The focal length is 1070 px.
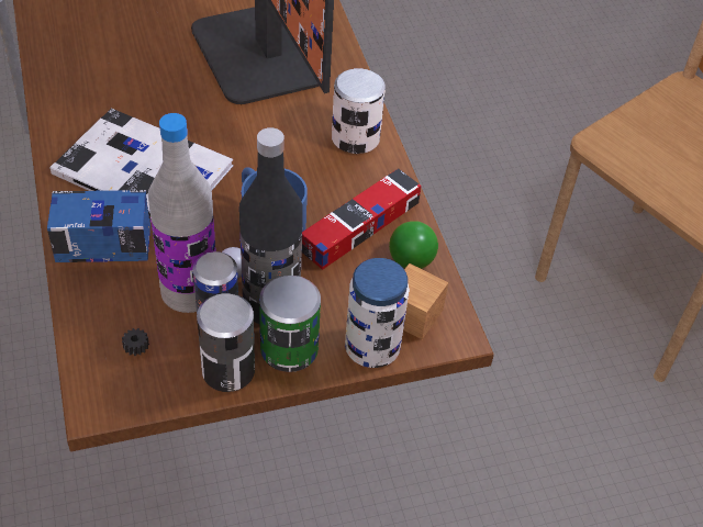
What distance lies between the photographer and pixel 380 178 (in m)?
1.576

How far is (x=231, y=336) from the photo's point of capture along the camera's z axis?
4.041 ft

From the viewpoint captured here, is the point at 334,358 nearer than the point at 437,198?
Yes

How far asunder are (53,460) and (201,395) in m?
1.080

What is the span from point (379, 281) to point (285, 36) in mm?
651

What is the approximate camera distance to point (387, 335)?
51.23 inches

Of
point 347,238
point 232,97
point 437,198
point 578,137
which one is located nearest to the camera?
point 347,238

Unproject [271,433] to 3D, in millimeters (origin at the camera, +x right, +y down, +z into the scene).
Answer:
(-175, 372, 2338)

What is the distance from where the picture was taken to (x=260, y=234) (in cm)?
125.5

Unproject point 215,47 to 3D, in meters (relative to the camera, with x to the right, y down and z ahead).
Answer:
(-0.220, -0.351, 1.734)

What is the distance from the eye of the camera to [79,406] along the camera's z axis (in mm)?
1298

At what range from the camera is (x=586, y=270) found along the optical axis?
8.822 ft

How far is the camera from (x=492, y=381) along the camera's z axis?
2457 mm

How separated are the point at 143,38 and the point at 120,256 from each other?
47.9 centimetres

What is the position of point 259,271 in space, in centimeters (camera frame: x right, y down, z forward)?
(-11.2, 1.0, 130.9)

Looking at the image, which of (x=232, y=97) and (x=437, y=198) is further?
(x=437, y=198)

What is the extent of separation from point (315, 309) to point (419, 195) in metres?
0.329

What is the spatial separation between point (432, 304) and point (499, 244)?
140.7cm

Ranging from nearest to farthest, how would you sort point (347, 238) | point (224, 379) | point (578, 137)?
1. point (224, 379)
2. point (347, 238)
3. point (578, 137)

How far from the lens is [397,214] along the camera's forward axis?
151.8cm

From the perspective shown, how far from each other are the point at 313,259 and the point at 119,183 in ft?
1.005

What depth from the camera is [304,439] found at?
2.332m
